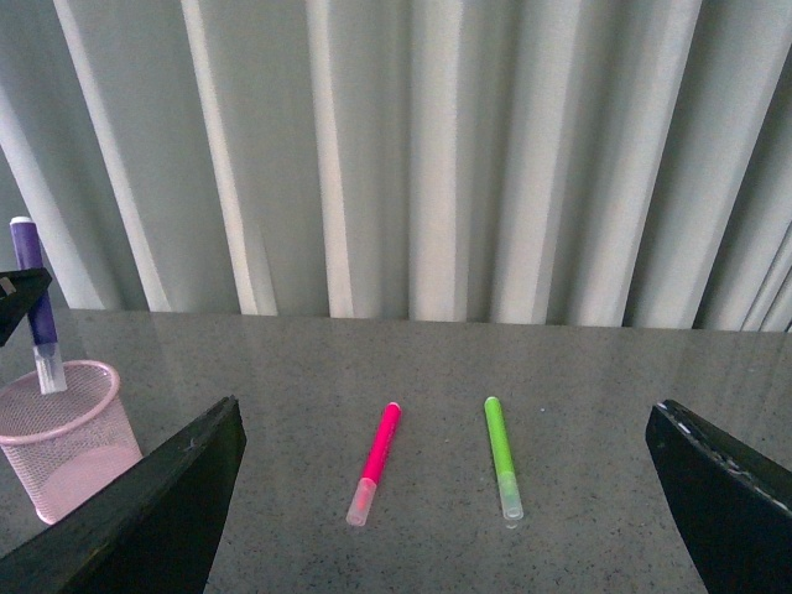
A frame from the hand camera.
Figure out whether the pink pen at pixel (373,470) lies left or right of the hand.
left
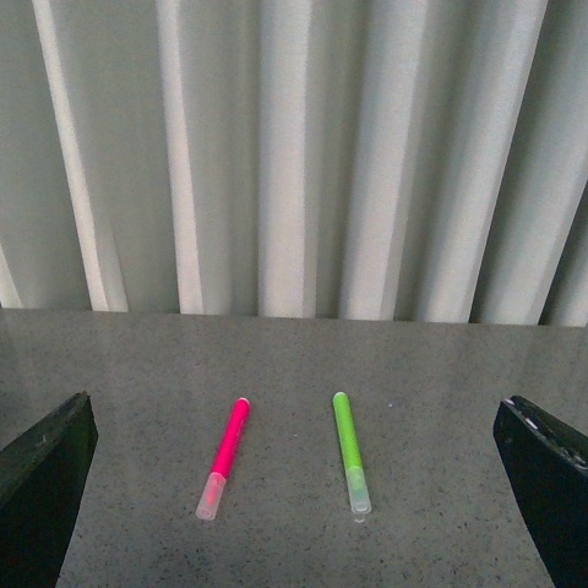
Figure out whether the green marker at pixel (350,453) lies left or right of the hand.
right
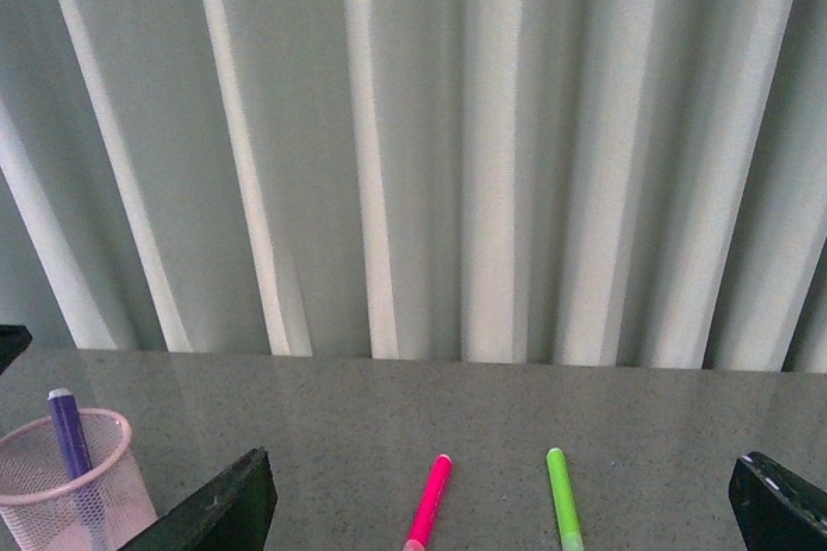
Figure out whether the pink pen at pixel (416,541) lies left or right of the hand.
left
